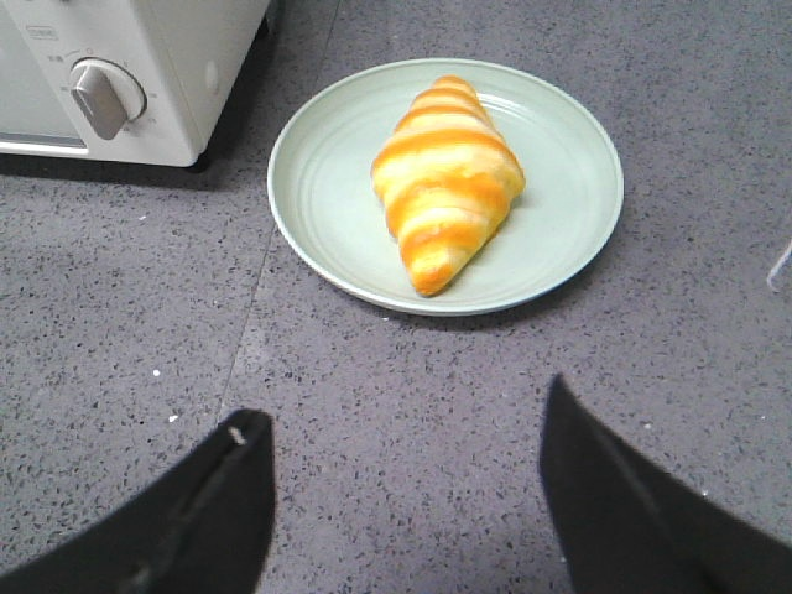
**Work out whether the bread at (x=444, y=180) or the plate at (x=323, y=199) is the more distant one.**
The plate lies farther out.

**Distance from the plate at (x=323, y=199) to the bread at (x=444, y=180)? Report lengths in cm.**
~8.3 cm

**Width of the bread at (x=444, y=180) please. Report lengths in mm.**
Best guess: 78 mm.

